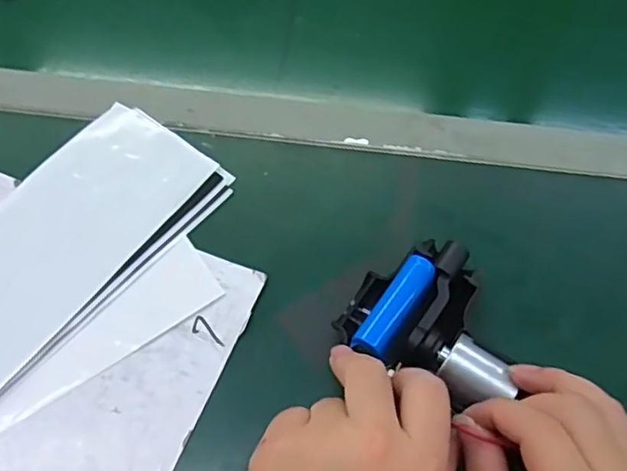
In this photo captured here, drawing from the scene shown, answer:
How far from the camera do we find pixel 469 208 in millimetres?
442

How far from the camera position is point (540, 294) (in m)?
0.407

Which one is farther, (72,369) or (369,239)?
(369,239)

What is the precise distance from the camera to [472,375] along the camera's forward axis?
0.330m

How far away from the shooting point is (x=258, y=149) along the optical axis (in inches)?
18.01

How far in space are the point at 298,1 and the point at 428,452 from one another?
0.817 m

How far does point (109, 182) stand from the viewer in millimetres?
430

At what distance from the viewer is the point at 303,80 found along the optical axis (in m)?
0.999

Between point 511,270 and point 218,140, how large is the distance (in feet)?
0.767

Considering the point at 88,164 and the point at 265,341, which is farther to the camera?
the point at 88,164

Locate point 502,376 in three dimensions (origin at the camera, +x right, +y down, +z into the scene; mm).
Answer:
(103, 77, 331)

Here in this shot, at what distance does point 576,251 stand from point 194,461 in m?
0.286

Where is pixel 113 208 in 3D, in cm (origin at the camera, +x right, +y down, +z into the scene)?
(-13.9, -1.9, 42.1)

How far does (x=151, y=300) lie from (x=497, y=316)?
8.98 inches

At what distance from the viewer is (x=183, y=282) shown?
0.400 metres

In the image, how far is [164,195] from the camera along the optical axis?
1.396ft

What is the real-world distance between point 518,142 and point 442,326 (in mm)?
182

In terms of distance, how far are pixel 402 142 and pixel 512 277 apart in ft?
0.423

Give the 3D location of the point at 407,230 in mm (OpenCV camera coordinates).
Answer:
(68, -4, 434)

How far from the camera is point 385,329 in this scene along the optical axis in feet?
1.121

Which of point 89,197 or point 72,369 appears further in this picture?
point 89,197
